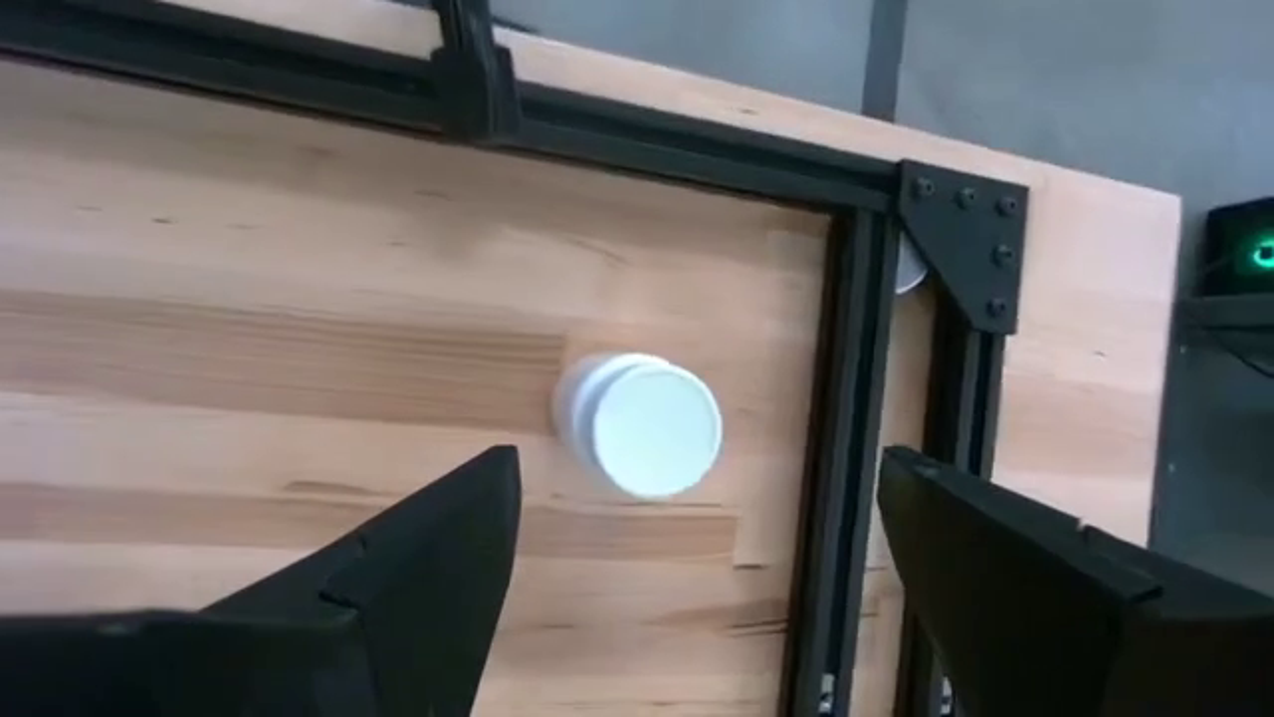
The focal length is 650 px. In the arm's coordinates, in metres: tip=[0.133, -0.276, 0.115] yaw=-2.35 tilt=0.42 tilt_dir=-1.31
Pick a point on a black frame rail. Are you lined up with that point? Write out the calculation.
Black frame rail: at (448, 98)
Where the gripper would land: (636, 431)
Offset right in the image ≈ -0.052 m
Offset up in the image ≈ 0.101 m
Image right, in the arm's axes = (cos(yaw), sin(yaw)) = (cos(-2.35), sin(-2.35)) = (-0.703, -0.711)
Image up, in the arm's axes = (-sin(yaw), cos(yaw)) = (0.711, -0.703)
Move = offset right × image right + offset up × image up = -0.052 × (-0.703, -0.711) + 0.101 × (0.711, -0.703) = (0.108, -0.034) m
New position = tip + move = (0.133, -0.276) + (0.108, -0.034) = (0.241, -0.310) m
Length of the move = √(0.108² + (-0.034)²) = 0.113 m
Lined up (within 0.02 m)? 0.113 ≥ 0.02, so no
